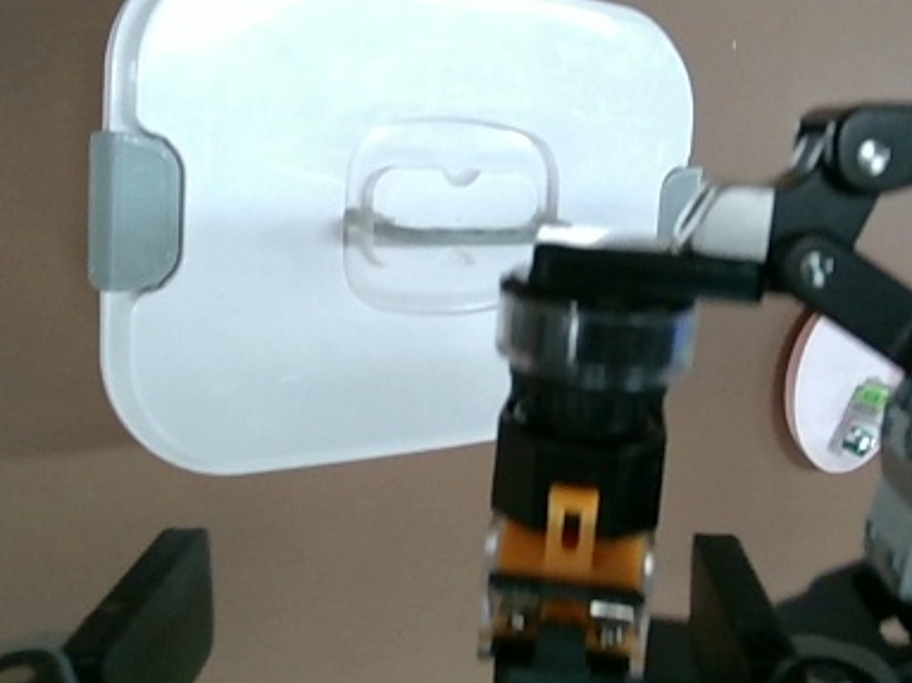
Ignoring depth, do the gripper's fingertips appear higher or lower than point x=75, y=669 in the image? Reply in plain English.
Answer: The gripper's fingertips are higher in the image.
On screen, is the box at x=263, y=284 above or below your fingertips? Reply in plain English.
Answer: The box at x=263, y=284 appears above the fingertips in the picture.
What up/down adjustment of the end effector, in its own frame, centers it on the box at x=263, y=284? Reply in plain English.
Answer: Around 2.3 centimetres up, I think.
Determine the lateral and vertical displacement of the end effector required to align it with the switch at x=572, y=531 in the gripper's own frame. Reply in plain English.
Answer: The move is 2.1 centimetres to the right and 1.7 centimetres up.
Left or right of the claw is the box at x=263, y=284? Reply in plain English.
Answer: Going by the photo, left.
